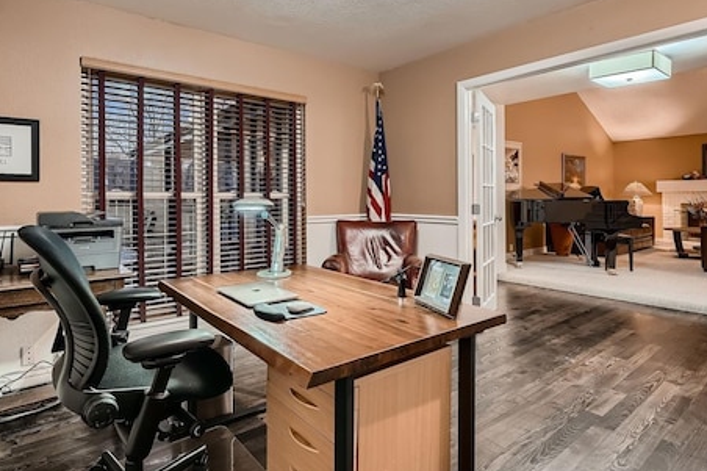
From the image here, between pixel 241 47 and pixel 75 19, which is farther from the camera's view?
pixel 241 47

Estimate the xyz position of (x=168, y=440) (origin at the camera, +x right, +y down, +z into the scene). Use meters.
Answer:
(-0.88, 0.96, 2.07)

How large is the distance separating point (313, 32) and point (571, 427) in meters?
3.03

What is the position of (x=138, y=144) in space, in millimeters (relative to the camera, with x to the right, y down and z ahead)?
(-1540, -649, 2928)

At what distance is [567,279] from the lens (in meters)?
5.81

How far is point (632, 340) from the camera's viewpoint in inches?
146

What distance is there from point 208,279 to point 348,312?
3.06ft

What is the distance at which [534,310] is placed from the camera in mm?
4557

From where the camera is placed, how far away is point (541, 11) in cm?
304

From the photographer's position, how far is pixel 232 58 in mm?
3349

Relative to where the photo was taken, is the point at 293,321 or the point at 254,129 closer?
the point at 293,321

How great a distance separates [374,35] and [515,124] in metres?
4.61

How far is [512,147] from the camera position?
23.5 feet

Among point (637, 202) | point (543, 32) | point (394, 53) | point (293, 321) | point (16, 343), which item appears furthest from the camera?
point (637, 202)

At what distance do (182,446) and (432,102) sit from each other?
3299 millimetres

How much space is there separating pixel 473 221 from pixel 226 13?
8.45ft

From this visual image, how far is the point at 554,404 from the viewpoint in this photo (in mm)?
2591

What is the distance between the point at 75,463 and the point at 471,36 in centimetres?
373

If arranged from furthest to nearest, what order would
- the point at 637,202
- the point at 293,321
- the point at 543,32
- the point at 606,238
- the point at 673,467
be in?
the point at 637,202, the point at 606,238, the point at 543,32, the point at 673,467, the point at 293,321

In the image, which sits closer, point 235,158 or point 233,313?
point 233,313

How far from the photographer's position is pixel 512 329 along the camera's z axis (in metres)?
3.92

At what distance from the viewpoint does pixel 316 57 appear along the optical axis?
3887 mm

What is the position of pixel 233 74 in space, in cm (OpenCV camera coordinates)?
(-98, -132, 337)
